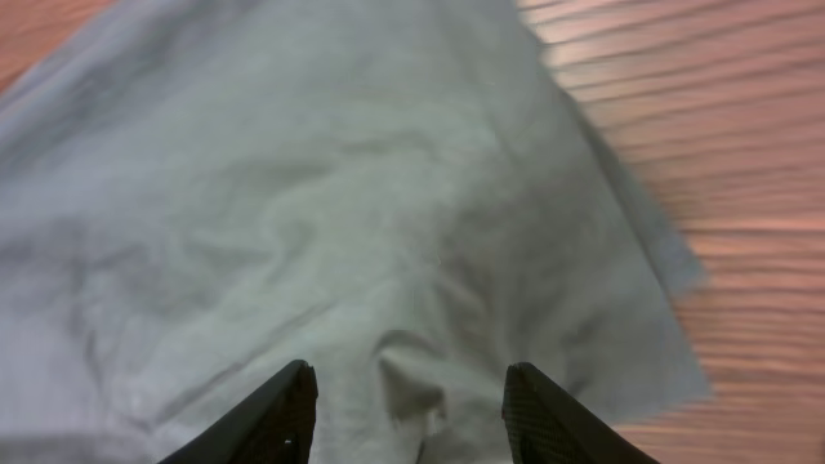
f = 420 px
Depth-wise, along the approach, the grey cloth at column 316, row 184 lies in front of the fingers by 5.8 inches.
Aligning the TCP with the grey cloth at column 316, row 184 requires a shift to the left.
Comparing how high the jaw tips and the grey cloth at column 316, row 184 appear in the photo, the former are lower.
